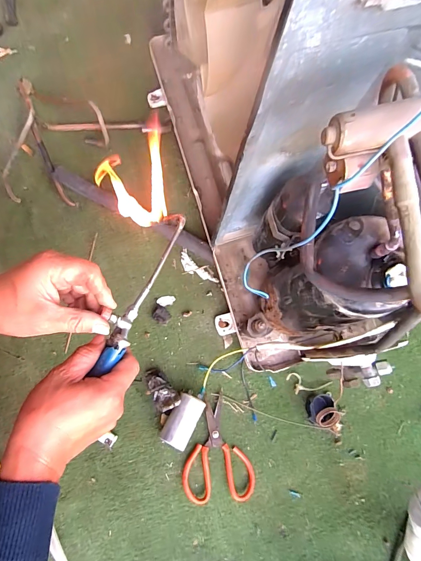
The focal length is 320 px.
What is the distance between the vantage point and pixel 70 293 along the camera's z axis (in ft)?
1.110

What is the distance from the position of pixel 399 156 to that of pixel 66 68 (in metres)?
0.847

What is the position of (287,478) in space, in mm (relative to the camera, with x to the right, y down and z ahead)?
(138, 373, 563)

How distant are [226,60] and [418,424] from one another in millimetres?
710

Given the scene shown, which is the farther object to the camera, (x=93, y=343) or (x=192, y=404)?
(x=192, y=404)

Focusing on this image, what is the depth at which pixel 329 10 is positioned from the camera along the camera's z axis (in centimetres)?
26.6

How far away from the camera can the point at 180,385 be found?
0.584 m

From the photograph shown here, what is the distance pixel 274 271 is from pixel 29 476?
478 mm

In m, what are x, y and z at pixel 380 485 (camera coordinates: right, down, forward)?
(0.308, 0.386, 0.583)

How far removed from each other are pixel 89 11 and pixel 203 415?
1.033 meters

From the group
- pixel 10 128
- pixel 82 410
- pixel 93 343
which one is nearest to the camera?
pixel 82 410

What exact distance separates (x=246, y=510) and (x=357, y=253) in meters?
0.478

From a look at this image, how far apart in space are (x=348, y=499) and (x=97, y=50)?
1.105 m

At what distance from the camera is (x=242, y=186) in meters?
0.474

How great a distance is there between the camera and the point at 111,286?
62.9cm

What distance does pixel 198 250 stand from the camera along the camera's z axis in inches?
26.72

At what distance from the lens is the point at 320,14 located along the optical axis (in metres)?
0.265

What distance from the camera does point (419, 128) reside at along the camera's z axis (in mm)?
258

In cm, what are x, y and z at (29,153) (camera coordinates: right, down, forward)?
(-42.4, -28.2, 71.8)

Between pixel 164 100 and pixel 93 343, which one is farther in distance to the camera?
pixel 164 100

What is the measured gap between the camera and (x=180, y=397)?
0.538m

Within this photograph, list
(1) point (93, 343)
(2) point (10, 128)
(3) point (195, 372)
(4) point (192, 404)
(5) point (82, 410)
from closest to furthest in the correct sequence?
(5) point (82, 410), (1) point (93, 343), (4) point (192, 404), (3) point (195, 372), (2) point (10, 128)

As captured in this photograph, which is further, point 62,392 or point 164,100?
point 164,100
